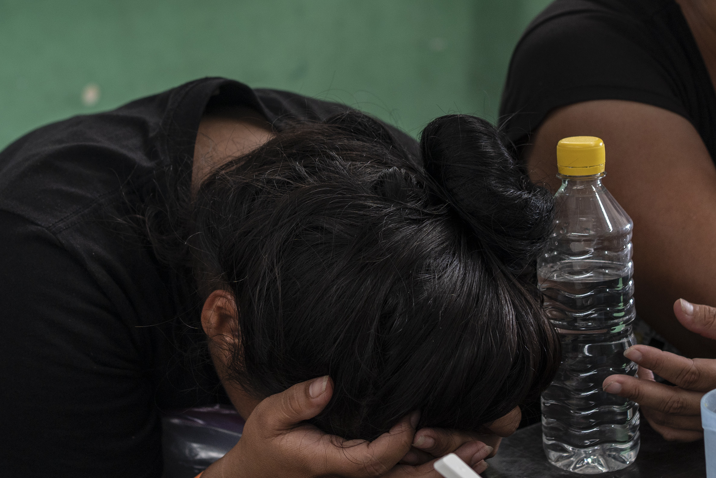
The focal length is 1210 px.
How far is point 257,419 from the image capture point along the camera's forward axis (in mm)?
965

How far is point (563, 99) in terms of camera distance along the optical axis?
1307 millimetres

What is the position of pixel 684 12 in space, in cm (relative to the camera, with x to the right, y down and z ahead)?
(39, -27, 140)

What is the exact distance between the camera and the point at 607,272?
3.61 feet

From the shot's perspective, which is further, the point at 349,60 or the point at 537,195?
the point at 349,60

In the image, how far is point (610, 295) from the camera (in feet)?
3.61

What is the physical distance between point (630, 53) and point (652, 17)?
92mm

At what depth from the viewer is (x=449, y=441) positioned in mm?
947

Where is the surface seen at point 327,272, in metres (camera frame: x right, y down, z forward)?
(-0.02, 0.02, 0.90)

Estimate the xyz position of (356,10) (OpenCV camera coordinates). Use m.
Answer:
(0.00, -0.54, 2.88)

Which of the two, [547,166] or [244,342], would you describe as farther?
[547,166]

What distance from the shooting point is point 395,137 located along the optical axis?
113 centimetres

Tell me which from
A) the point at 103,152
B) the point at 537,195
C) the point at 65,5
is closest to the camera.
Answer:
the point at 537,195

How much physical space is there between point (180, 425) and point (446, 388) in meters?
0.40

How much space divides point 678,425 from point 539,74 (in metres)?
0.46

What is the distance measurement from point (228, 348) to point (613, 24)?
0.61 m

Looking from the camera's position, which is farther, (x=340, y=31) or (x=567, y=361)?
(x=340, y=31)

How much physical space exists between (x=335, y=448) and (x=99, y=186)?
37cm

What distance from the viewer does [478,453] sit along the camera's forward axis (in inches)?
37.8

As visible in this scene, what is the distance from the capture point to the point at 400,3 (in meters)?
2.95

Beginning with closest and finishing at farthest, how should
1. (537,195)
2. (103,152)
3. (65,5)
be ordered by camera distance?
(537,195) < (103,152) < (65,5)

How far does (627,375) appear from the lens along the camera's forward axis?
1058 mm

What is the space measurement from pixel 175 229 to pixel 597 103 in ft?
1.56
